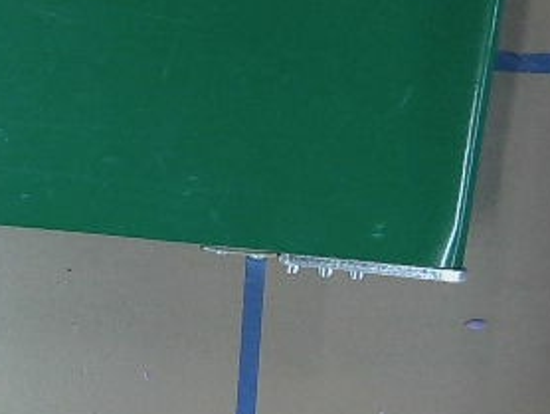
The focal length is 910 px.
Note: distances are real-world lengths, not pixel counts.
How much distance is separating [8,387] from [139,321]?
7.4cm

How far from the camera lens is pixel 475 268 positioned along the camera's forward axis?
473 mm

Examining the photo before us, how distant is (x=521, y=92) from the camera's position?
464mm

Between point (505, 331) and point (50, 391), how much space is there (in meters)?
0.234

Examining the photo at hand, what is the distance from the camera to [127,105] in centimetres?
37.2

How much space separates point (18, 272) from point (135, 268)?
0.058m

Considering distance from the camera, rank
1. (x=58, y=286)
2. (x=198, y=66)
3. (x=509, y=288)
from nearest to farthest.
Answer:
(x=198, y=66), (x=58, y=286), (x=509, y=288)

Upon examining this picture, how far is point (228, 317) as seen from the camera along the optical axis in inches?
18.06

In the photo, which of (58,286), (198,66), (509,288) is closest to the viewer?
(198,66)

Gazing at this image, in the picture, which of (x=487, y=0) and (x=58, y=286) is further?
(x=58, y=286)

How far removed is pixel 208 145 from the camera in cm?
37.8

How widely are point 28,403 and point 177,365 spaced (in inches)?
3.07

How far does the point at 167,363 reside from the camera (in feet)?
1.501

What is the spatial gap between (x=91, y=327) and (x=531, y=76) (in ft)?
0.816

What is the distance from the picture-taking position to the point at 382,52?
38.4cm

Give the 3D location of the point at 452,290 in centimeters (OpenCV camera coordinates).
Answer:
(8.9, 4.2, 47.3)

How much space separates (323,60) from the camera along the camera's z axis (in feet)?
1.250

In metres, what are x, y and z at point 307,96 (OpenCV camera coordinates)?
(0.013, -0.045, 0.382)

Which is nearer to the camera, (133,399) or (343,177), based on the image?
(343,177)

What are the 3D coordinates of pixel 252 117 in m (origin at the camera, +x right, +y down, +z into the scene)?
(-0.010, -0.037, 0.379)

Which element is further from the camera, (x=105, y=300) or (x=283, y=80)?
(x=105, y=300)

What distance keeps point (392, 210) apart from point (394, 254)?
1.8 cm

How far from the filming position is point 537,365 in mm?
485
